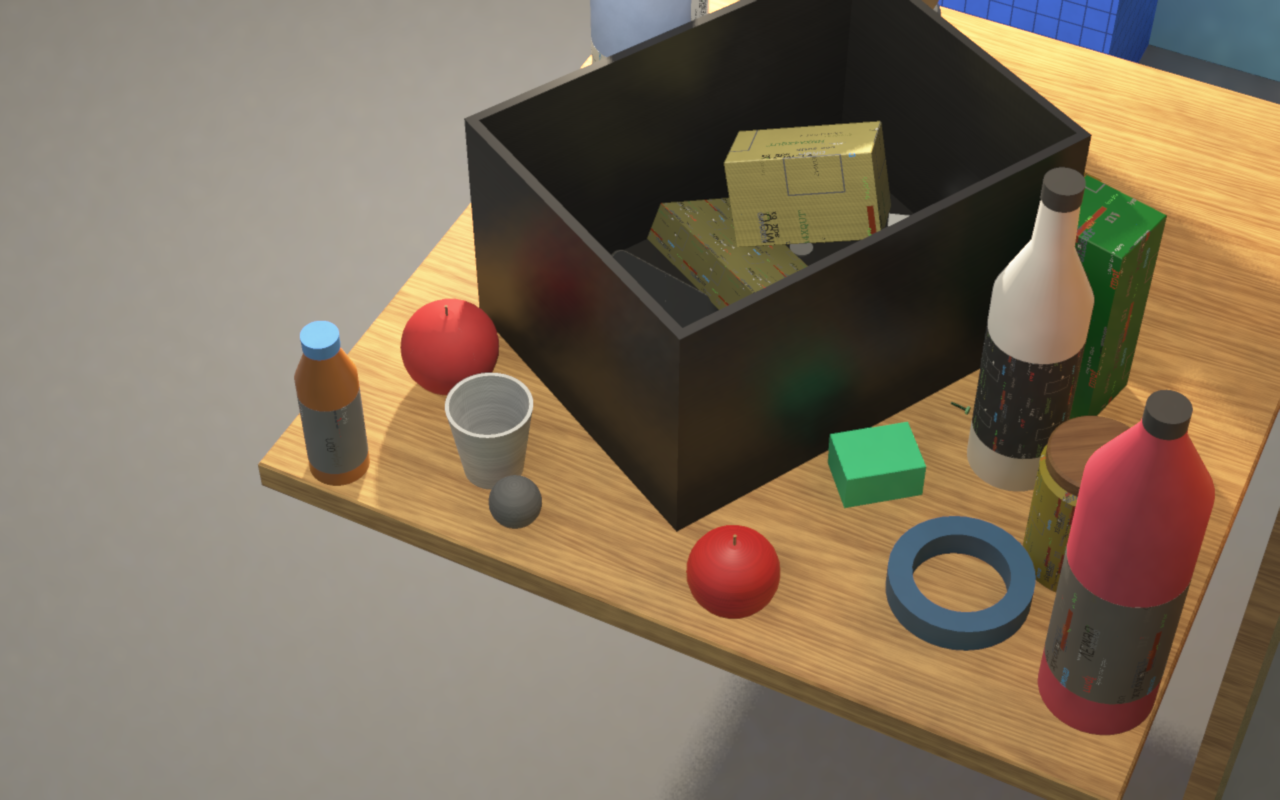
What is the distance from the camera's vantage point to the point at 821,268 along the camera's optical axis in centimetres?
162.9

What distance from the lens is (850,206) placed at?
1832 millimetres

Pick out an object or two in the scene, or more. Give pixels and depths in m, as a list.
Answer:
- block (876, 464): 1.741 m
- bottle (1126, 572): 1.470 m

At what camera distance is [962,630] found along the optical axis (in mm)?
1644

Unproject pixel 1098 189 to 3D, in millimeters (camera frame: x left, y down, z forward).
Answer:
(-362, -166, 1724)

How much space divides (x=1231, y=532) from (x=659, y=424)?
118.3 cm

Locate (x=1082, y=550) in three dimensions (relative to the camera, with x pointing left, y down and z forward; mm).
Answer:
(-302, 103, 1491)

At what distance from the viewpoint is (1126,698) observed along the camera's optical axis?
1576 millimetres

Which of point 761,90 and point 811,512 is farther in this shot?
point 761,90

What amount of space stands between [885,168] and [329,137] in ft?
4.65

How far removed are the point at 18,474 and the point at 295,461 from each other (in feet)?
3.35

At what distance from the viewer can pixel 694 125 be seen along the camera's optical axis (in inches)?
75.07

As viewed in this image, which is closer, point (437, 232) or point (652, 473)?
point (652, 473)

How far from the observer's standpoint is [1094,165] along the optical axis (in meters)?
2.04

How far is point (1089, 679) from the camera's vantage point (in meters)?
1.56

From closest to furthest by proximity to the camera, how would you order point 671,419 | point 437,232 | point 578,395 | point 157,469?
point 671,419 → point 578,395 → point 157,469 → point 437,232

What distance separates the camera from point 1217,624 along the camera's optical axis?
253.0 centimetres

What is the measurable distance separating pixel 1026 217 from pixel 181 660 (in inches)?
47.47
